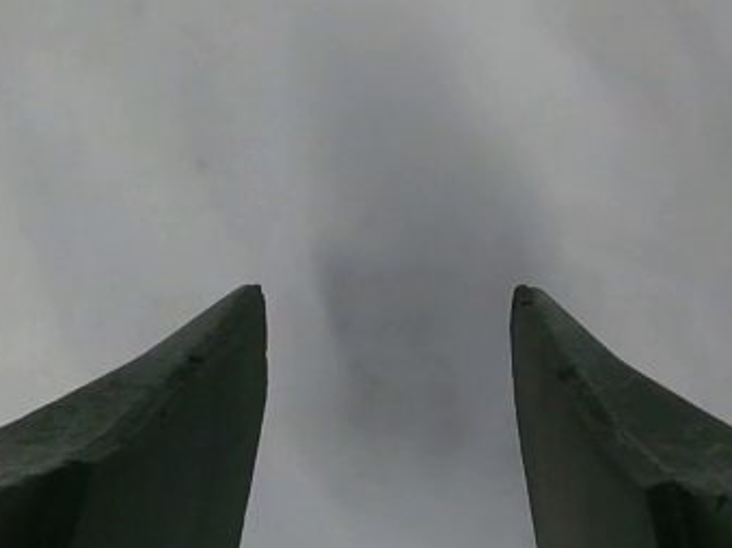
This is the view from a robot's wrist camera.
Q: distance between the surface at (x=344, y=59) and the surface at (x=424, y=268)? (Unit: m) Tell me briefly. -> Approximately 0.05 m.
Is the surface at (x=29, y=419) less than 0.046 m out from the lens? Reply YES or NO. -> NO
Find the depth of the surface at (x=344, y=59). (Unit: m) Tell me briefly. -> 0.16 m or so.
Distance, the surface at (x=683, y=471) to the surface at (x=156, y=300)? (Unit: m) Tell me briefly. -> Close to 0.13 m.
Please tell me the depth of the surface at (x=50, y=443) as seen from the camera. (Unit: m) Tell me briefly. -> 0.08 m or so.
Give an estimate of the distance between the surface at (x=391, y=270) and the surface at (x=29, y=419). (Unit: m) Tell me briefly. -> approx 0.10 m
